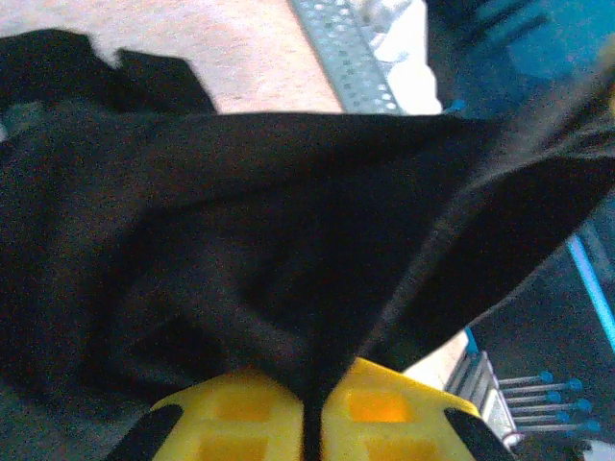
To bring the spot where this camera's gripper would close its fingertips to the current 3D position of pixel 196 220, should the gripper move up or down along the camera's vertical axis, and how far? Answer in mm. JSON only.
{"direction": "up", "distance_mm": 37}

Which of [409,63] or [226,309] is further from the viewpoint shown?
[409,63]

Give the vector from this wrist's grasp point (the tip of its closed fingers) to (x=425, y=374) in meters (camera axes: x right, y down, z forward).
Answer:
(0.156, 0.158, 0.405)

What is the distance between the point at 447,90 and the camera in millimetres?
702

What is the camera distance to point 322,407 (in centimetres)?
6.6

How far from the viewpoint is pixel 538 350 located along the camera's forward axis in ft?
2.18

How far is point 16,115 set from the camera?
0.531 ft

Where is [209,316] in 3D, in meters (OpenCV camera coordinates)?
(-0.020, 0.018, 0.076)

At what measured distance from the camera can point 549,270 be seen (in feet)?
2.11

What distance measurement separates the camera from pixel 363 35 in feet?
1.73

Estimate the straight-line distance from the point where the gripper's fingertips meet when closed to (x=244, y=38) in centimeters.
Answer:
43.3

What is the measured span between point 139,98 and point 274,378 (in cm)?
20.1

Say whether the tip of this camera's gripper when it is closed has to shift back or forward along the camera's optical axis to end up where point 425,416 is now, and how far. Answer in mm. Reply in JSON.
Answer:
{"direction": "back", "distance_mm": 33}

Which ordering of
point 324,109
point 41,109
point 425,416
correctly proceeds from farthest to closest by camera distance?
point 324,109
point 41,109
point 425,416

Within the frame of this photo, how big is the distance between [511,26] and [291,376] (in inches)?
29.93

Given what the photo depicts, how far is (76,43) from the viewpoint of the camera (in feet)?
0.67

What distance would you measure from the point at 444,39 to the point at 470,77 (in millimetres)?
89

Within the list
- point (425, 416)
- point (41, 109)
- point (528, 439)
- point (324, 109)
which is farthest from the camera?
point (324, 109)

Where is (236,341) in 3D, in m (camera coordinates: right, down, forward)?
(-0.014, 0.022, 0.075)

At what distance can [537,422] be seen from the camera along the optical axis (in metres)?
0.68

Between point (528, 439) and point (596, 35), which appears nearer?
point (528, 439)

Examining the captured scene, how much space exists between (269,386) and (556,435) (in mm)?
820

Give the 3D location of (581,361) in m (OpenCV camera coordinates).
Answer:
(0.468, 0.224, 0.631)

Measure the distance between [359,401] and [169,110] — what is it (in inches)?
8.16

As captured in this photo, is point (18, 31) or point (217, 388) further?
point (18, 31)

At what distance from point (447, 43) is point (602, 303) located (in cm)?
52.5

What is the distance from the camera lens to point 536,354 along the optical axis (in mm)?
668
